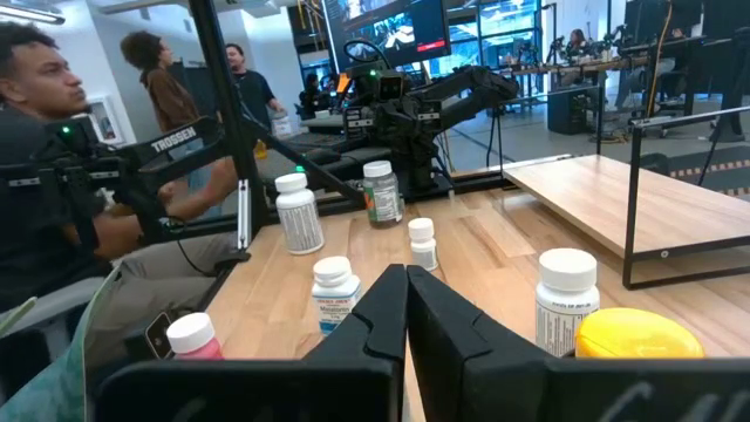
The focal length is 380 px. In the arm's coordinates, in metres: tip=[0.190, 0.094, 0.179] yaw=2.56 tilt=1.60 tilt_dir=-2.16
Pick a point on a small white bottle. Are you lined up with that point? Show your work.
Small white bottle: at (336, 287)
Spot straight below the gripper: below the picture
Gap right in the picture ≈ -0.071 m
Gap up in the picture ≈ 0.246 m
Picture right, in the arm's axes = (cos(yaw), sin(yaw)) = (cos(2.56), sin(2.56)) = (-0.836, 0.549)
Picture up, in the arm's axes = (-sin(yaw), cos(yaw)) = (-0.549, -0.836)
Move = gap right * picture right + gap up * picture up = -0.071 * (-0.836, 0.549) + 0.246 * (-0.549, -0.836) = (-0.076, -0.245) m
Goal = tip + move = (0.190, 0.094) + (-0.076, -0.245) = (0.114, -0.151) m
Length of the move = sqrt((-0.076)^2 + (-0.245)^2) = 0.257 m
Lined up (within 0.02 m)? 0.257 >= 0.02, so no
